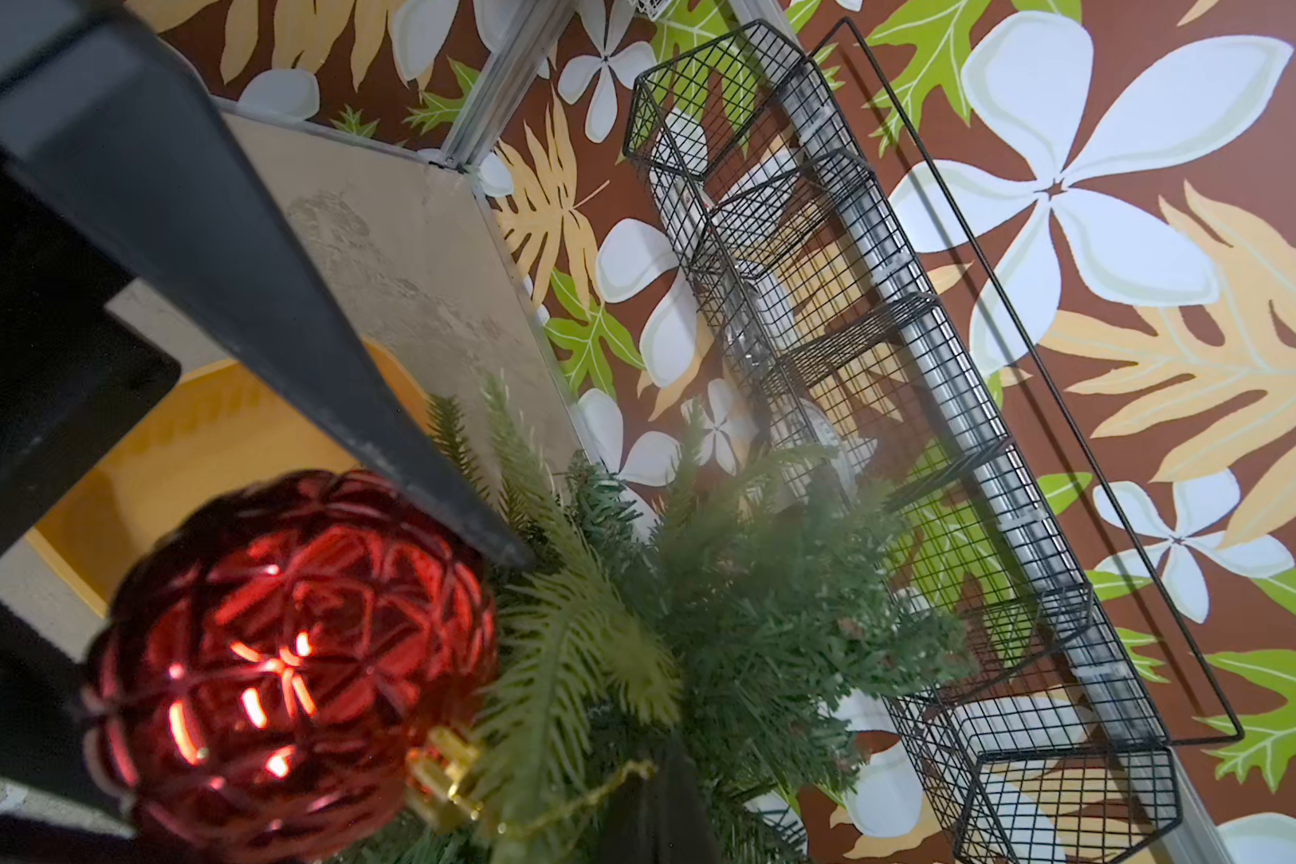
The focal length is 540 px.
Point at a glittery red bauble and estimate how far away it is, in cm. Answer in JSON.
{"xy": [296, 638], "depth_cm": 6.9}
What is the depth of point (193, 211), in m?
0.062
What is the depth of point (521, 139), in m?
0.701
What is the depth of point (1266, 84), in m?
0.316
